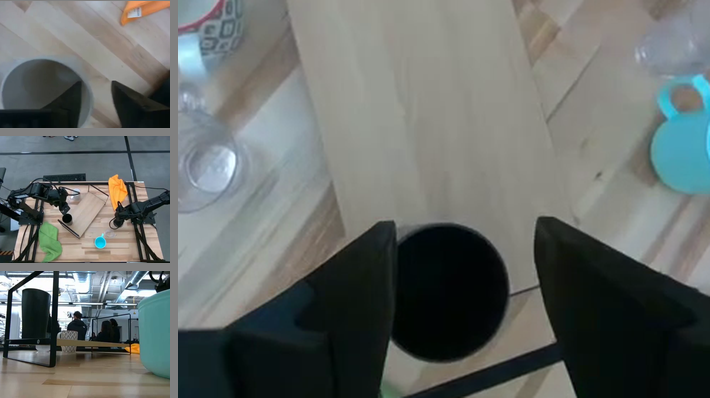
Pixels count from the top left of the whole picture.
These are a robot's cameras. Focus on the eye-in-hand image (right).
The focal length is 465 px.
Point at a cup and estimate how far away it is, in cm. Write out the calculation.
Position in the image: (447, 290)
Opposite edges: (447, 361), (456, 225)
Size in the image = √((456 - 447)² + (361 - 225)²) = 136 px
Real size ≈ 7.6 cm
Depth = focal length × real size / size in the image = 465 × 7.6 / 136 = 26.0 cm
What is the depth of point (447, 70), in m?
0.41
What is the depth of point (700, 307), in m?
0.06
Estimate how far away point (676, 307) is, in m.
0.06
